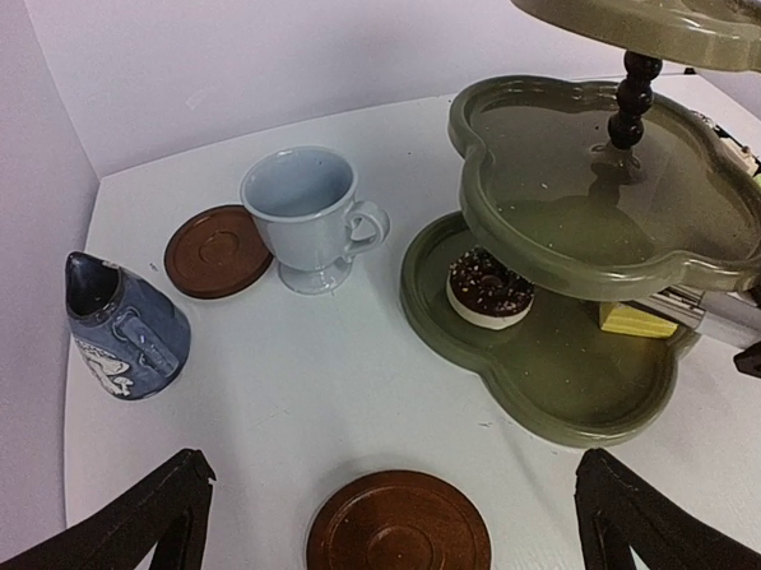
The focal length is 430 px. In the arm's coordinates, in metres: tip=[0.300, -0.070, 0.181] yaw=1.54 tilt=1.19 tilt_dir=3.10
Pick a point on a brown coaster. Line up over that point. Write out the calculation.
Brown coaster: pixel (395, 519)
Where the gripper would land: (393, 542)
Gap right in the image: about 0.002 m
Gap up in the image: about 0.015 m
Image right, in the arm's axes = (cos(yaw), sin(yaw)) = (cos(1.54), sin(1.54)) = (0.031, 1.000)
Image up, in the arm's axes = (-sin(yaw), cos(yaw)) = (-1.000, 0.031)
Move = gap right * image right + gap up * image up = 0.002 * (0.031, 1.000) + 0.015 * (-1.000, 0.031) = (-0.015, 0.002) m
New position = tip + move = (0.300, -0.070) + (-0.015, 0.002) = (0.285, -0.068) m
Length of the move = sqrt((-0.015)^2 + 0.002^2) = 0.015 m
Lined up already (within 0.02 m)? 0.015 < 0.02, so yes
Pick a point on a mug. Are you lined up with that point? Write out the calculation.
Mug: pixel (298, 190)
Where the gripper would land: (393, 542)
Gap right in the image: about -0.077 m
Gap up in the image: about 0.250 m
Image right, in the arm's axes = (cos(yaw), sin(yaw)) = (cos(1.54), sin(1.54)) = (0.031, 1.000)
Image up, in the arm's axes = (-sin(yaw), cos(yaw)) = (-1.000, 0.031)
Move = gap right * image right + gap up * image up = -0.077 * (0.031, 1.000) + 0.250 * (-1.000, 0.031) = (-0.252, -0.069) m
New position = tip + move = (0.300, -0.070) + (-0.252, -0.069) = (0.048, -0.139) m
Length of the move = sqrt((-0.252)^2 + (-0.069)^2) = 0.261 m
Lined up (within 0.02 m)? 0.261 >= 0.02, so no
